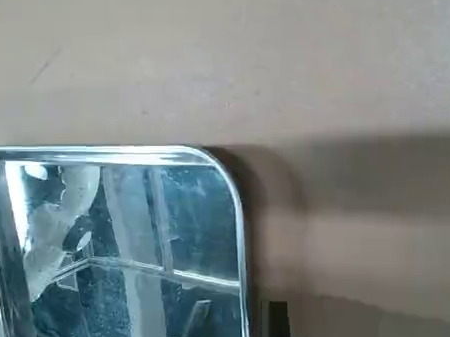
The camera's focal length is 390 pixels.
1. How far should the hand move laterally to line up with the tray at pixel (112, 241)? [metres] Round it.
0.08 m to the left.
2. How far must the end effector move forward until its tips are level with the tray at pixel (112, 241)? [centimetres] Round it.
Roughly 7 cm.
